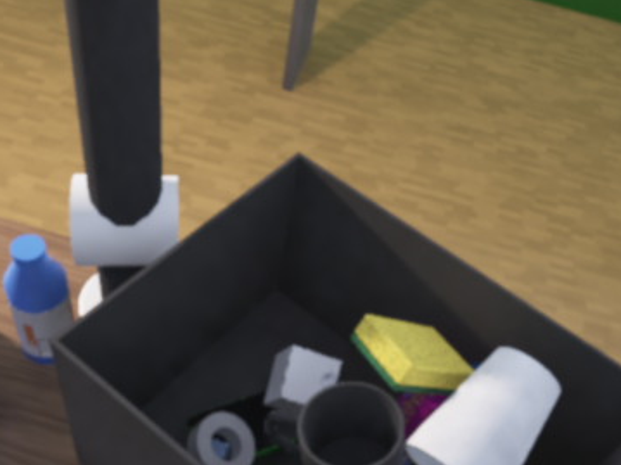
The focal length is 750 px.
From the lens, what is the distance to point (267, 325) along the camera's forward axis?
2.815ft

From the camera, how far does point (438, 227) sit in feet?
7.429

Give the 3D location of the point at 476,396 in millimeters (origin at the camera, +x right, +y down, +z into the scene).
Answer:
(128, 127, 571)

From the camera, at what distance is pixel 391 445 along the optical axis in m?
0.641

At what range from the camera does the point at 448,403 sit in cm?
58.3

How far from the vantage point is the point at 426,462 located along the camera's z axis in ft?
2.004

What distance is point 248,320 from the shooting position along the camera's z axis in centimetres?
85.9

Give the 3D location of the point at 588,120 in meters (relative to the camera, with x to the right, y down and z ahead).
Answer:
(1.007, -0.404, 2.722)

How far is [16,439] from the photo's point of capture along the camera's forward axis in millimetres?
733

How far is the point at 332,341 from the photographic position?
85.6cm

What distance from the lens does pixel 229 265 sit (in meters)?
0.743

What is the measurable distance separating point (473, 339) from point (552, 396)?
0.468 ft

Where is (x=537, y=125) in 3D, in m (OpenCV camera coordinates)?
(0.800, -0.376, 2.659)
